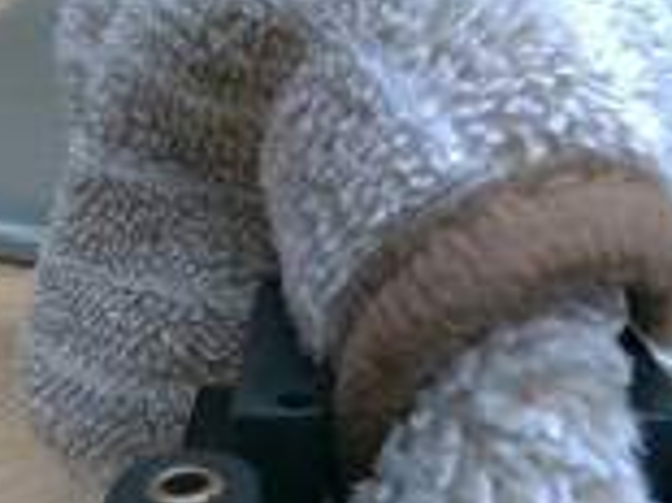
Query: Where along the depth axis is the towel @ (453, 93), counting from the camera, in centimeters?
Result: Its depth is about 8.4 cm.
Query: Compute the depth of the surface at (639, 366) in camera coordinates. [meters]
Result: 0.085 m.
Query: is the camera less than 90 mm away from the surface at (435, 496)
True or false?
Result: true
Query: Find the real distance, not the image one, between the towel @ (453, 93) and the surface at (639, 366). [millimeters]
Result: Just about 30 mm.
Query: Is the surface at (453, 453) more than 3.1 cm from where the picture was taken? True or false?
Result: true
